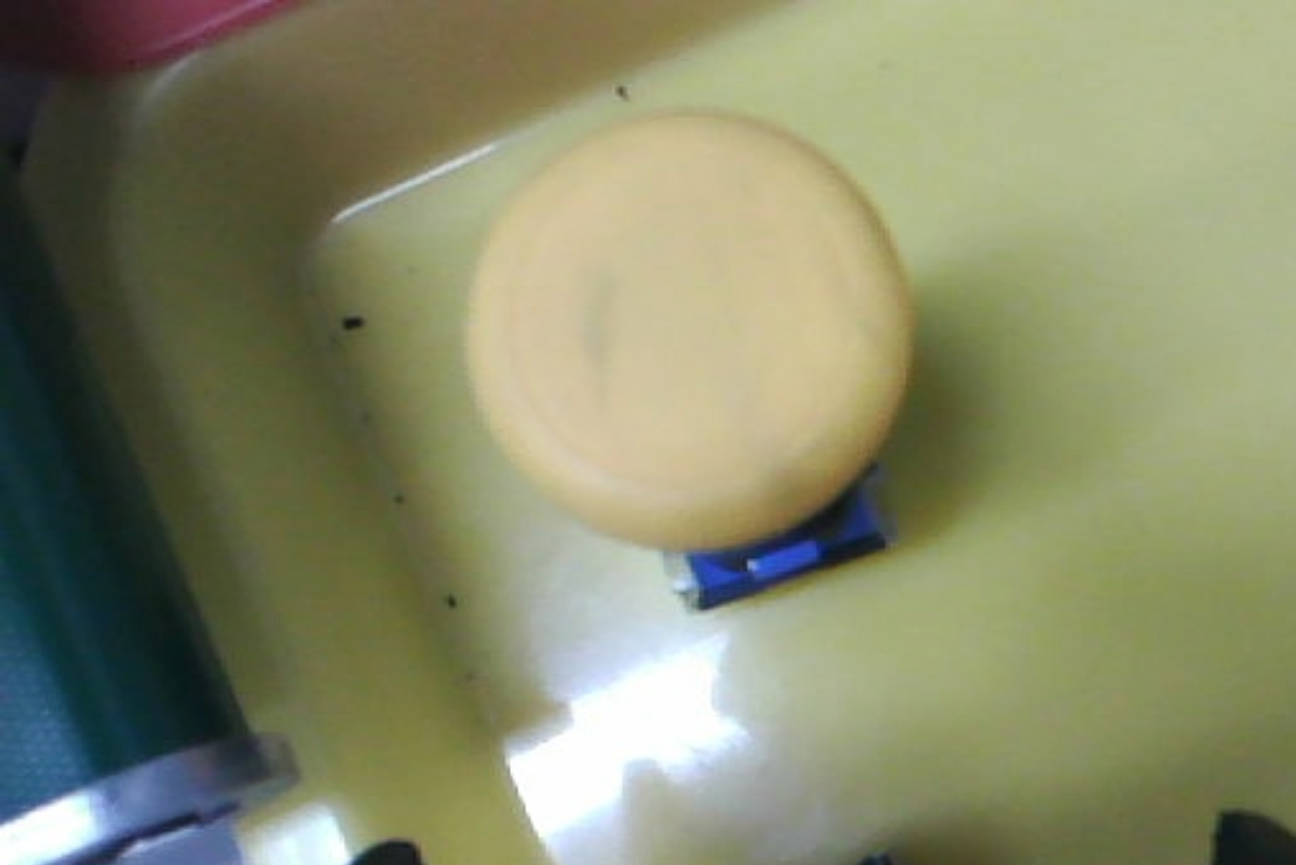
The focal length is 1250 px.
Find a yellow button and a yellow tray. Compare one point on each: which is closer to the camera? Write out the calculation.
Yellow button: pixel (690, 338), depth ~ 10.0 cm
Yellow tray: pixel (1261, 458), depth ~ 17.9 cm
Compare the depths: 10.0 < 17.9
Closer to the camera: yellow button
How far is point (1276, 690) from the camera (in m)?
0.18
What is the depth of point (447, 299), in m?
0.18
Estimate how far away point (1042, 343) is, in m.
0.18
